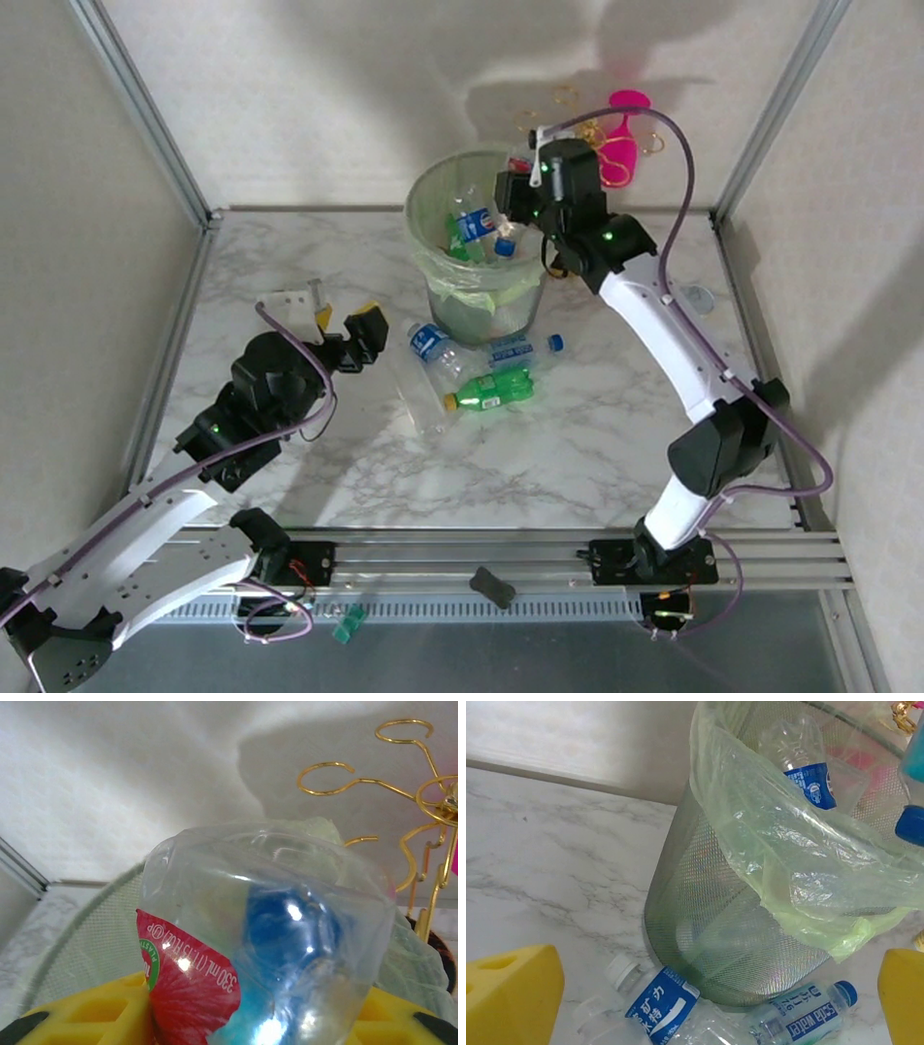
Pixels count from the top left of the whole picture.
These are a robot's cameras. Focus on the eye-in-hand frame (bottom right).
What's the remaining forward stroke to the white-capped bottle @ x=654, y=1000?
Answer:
16 centimeters.
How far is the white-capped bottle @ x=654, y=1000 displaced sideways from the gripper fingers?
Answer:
6 centimeters to the left.
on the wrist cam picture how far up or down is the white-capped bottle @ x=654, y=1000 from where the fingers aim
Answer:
22 centimeters down.
